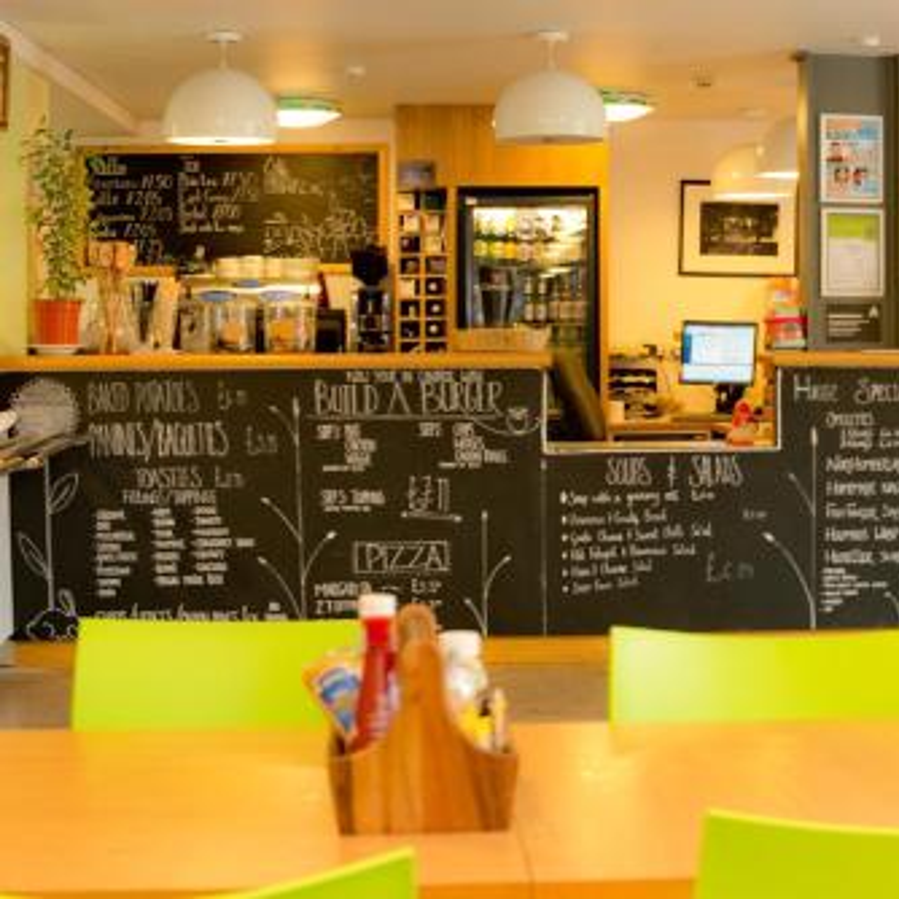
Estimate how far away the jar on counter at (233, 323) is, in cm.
718.0
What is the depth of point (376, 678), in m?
1.963
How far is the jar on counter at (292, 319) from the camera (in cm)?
717.6
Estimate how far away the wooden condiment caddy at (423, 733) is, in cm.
191.2
